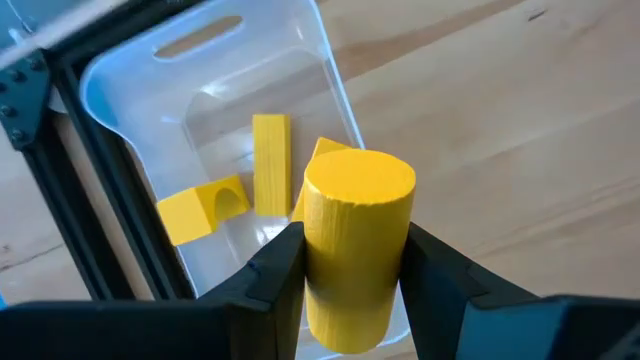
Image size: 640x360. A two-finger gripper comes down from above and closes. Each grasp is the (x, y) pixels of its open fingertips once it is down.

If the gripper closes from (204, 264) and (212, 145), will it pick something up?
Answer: Yes

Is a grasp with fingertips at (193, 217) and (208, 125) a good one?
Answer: No

